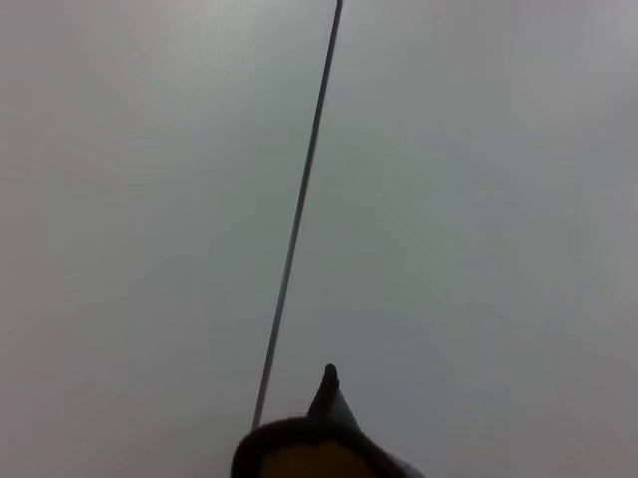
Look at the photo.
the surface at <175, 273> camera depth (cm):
39
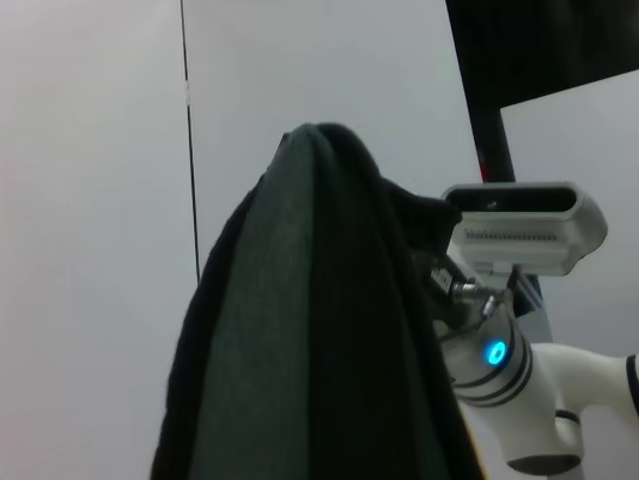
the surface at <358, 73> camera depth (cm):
100
